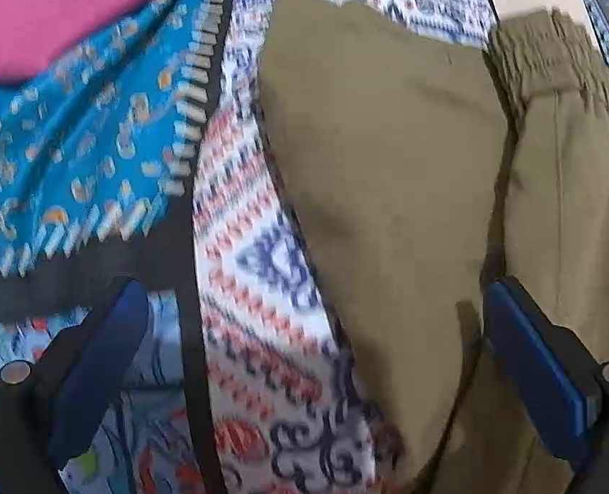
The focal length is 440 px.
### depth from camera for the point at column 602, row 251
That's 12.6 centimetres.

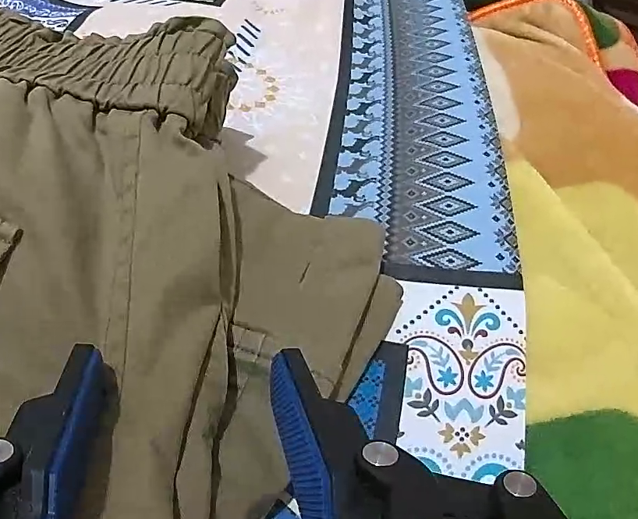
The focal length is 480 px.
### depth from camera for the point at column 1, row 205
That's 12.6 centimetres.

